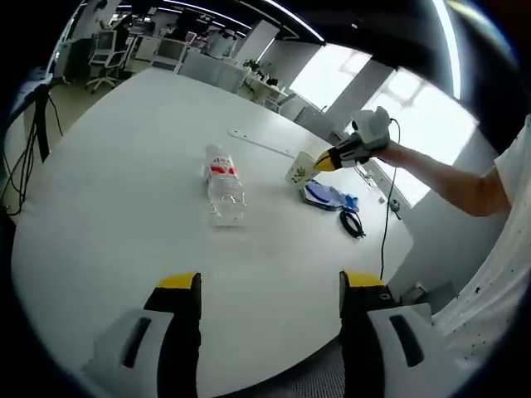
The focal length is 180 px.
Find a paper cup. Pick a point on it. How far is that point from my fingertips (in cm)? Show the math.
Where the fingertips would meet: pixel (266, 264), depth ≈ 12.4 cm
Paper cup: pixel (301, 172), depth ≈ 41.3 cm
Forward = object depth − fingertip depth = 41.3 − 12.4 = 28.9 cm
Right of the fingertips ≈ 7.8 cm
Down from the fingertips ≈ -11.2 cm
Total distance = √(forward² + right² + down²) = √(28.9² + 7.8² + (-11.2)²) = 32.0 cm
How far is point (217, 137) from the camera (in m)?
0.454
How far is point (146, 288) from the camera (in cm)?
14.1
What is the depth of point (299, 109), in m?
3.633
